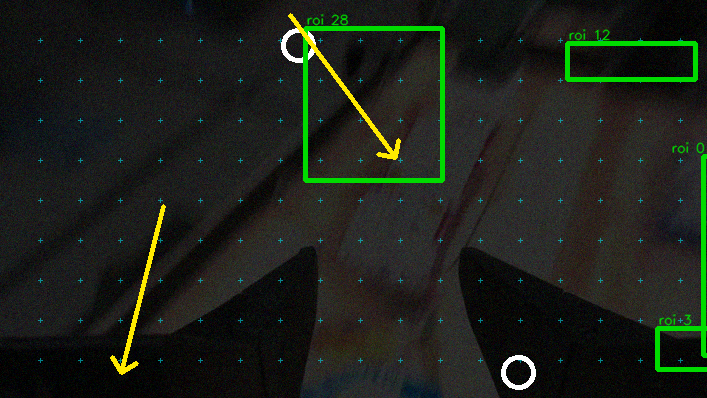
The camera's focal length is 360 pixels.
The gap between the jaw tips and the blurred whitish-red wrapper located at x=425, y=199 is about 33.7 cm.
